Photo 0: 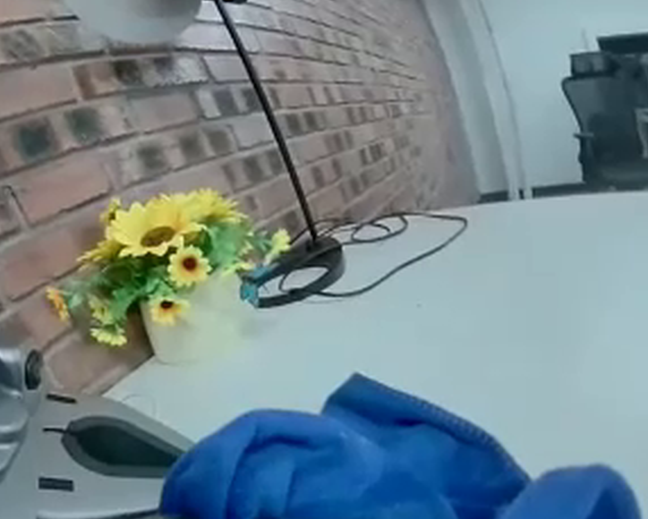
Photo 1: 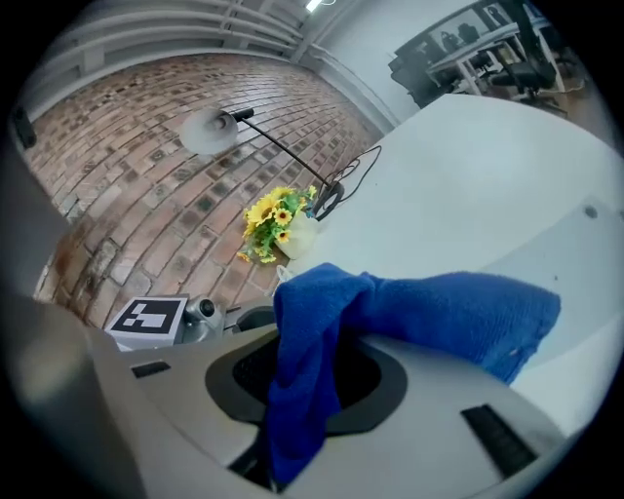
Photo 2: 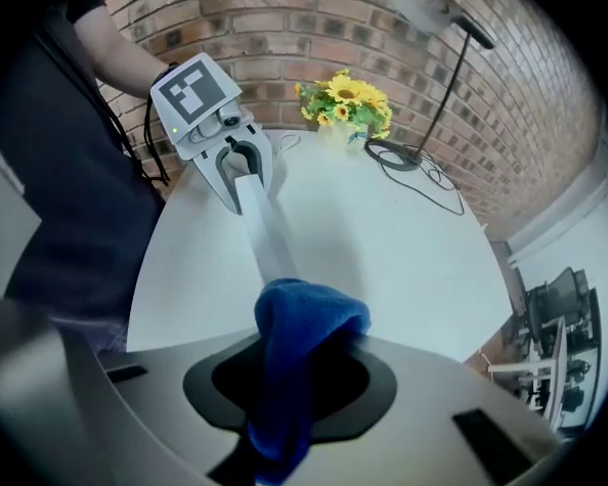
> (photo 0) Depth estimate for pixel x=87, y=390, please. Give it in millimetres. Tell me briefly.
Roughly 292 millimetres.
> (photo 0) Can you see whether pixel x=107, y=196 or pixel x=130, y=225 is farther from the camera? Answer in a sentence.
That would be pixel x=107, y=196.
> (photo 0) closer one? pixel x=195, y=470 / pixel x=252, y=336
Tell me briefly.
Should be pixel x=195, y=470.
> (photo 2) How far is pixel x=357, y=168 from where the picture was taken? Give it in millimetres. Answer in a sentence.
I'd say 329 millimetres.
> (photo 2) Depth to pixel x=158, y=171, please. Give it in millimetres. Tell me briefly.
Roughly 403 millimetres from the viewpoint.
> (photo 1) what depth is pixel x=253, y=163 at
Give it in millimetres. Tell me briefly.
472 millimetres or so.
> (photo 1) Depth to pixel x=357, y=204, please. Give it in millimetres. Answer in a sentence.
That's 299 millimetres.
